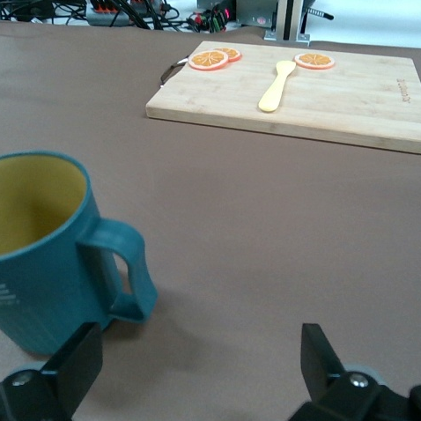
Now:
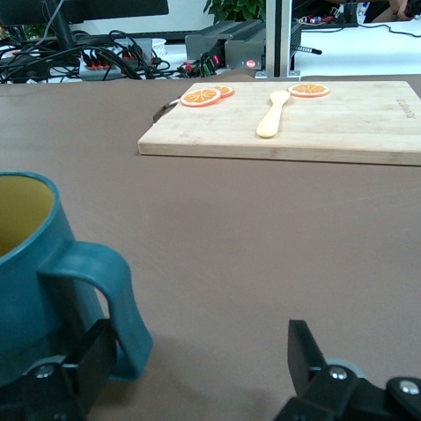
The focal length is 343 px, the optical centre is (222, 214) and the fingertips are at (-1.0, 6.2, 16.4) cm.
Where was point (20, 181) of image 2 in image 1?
[55, 163]
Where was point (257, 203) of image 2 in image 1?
[253, 177]
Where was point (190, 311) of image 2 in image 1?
[188, 270]
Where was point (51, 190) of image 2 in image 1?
[83, 174]
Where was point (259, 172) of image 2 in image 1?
[257, 145]
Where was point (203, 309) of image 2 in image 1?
[199, 269]
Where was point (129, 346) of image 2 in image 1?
[140, 298]
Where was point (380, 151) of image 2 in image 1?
[370, 135]
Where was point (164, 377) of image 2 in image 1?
[165, 321]
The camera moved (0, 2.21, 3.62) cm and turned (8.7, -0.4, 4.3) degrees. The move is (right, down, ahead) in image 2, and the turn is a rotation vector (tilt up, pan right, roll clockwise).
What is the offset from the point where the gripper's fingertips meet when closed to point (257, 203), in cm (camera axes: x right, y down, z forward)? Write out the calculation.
Match in image 1: (253, 177)
Lens distortion: small
With the camera's turn undone = (253, 177) rotated by (-8.7, 0.4, -4.3) degrees = (254, 227)
Shift in y = 227 - 203 = 24 px
Pixels from centre = 227 - 214 = 13 px
Depth = (focal length × move down - pixels from centre × move ahead) / shift = (343 × 2.21 - 13 × 3.62) / 24 = (758.03 - 47.06) / 24 = 710.97 / 24 = 29.6 cm
Right of the camera = (x - centre x) × depth / focal length = (257 - 222) × 29.6 / 343 = 3.0 cm
Down from the camera = (y - centre y) × depth / focal length = (203 - 214) × 29.6 / 343 = -0.9 cm
Offset = (right, down, depth) - fingertips = (3.0, -0.9, 29.6) - (-1.0, 6.2, 16.4) = (4.0, -7.1, 13.2) cm
Between the fingers? no
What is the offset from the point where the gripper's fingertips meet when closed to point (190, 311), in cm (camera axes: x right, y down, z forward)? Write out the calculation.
Match in image 1: (188, 270)
Lens distortion: small
With the camera's turn undone = (188, 270) rotated by (-8.7, 0.4, -4.3) degrees = (196, 328)
Shift in y = 328 - 311 = 17 px
Pixels from centre = 328 - 214 = 114 px
Depth = (focal length × move down - pixels from centre × move ahead) / shift = (343 × 2.21 - 114 × 3.62) / 17 = (758.03 - 412.68) / 17 = 345.35 / 17 = 20.3 cm
Right of the camera = (x - centre x) × depth / focal length = (190 - 222) × 20.3 / 343 = -1.9 cm
Down from the camera = (y - centre y) × depth / focal length = (311 - 214) × 20.3 / 343 = 5.7 cm
Offset = (right, down, depth) - fingertips = (-1.9, 5.7, 20.3) - (-1.0, 6.2, 16.4) = (-0.9, -0.5, 3.9) cm
Between the fingers? no
